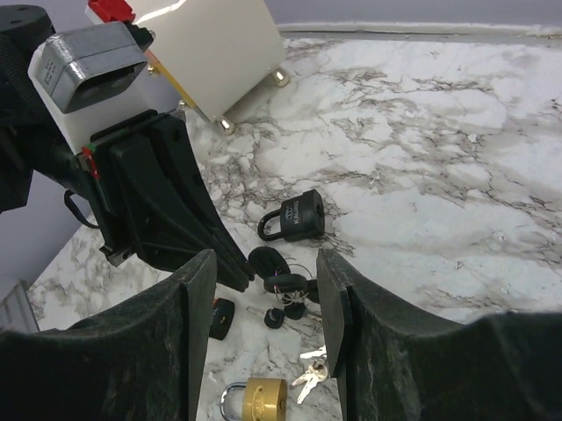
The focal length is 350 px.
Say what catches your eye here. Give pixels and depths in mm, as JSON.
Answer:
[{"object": "black padlock", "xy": [296, 217], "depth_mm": 408}, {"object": "black keys", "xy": [287, 282], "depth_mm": 212}, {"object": "brass padlock", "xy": [255, 401], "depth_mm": 330}]

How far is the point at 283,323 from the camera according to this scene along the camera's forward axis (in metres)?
0.378

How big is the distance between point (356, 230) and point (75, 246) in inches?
22.29

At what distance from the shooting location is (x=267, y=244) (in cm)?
44.3

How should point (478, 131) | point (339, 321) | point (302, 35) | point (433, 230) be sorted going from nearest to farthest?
point (339, 321) → point (433, 230) → point (478, 131) → point (302, 35)

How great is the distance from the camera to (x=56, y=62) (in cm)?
15.8

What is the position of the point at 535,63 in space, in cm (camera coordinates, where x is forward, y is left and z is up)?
(39.0, -28.8, 17.0)

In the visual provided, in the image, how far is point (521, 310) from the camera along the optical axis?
281mm

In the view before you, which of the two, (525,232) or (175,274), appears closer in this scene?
(175,274)

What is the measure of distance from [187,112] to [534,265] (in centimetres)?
64.8

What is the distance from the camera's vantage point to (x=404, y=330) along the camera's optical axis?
0.200ft

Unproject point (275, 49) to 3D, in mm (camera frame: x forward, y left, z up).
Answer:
(535, 11, 253)

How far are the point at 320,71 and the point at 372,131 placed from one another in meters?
0.185

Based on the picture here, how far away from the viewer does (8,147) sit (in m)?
0.248

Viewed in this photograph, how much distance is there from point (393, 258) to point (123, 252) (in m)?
0.253

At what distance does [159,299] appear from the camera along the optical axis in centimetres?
8.9

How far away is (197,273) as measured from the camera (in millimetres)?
111

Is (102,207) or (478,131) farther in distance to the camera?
(478,131)
